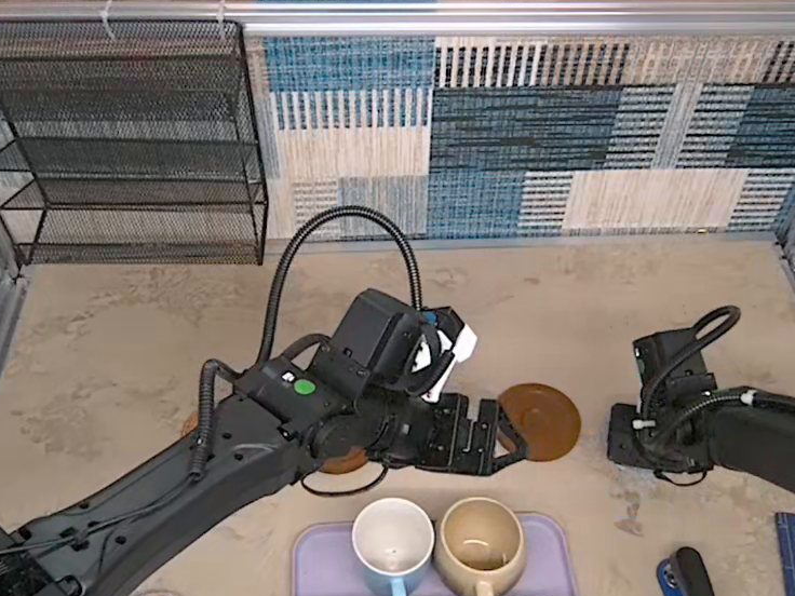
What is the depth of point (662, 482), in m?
0.844
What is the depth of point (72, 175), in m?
1.165
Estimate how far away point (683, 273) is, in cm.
118.9
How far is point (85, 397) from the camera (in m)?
1.067
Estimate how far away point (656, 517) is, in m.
0.956
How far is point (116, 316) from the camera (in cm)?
115.5
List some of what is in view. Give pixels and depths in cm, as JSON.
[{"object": "white mug blue handle", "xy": [390, 538], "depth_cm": 88.8}, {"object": "beige ceramic mug", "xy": [480, 549], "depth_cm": 91.4}, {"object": "lavender plastic tray", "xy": [328, 571], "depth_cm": 90.3}, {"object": "black wire shelf rack", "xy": [134, 148], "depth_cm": 113.3}]
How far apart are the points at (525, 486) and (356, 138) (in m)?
0.516
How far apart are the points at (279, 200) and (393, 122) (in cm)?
20.9
